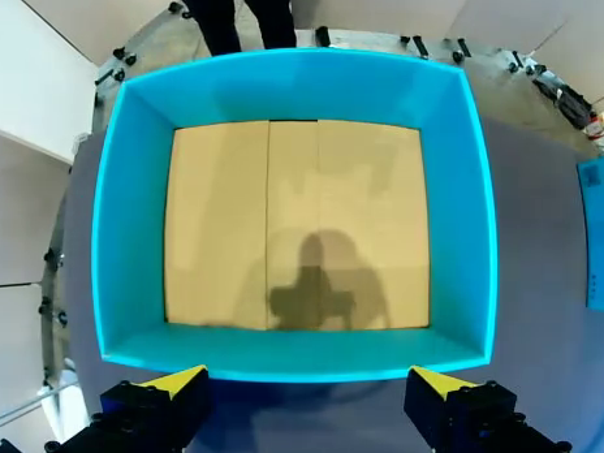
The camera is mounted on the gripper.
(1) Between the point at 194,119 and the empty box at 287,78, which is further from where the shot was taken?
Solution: point at 194,119
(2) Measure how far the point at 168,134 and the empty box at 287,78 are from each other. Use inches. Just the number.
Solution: 7.5
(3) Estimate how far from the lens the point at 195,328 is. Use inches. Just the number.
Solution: 12.4
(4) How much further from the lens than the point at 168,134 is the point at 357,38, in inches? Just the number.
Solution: 34.5
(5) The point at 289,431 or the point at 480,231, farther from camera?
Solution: point at 289,431
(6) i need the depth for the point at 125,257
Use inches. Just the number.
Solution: 10.1
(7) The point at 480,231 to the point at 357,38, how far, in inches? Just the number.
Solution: 57.3
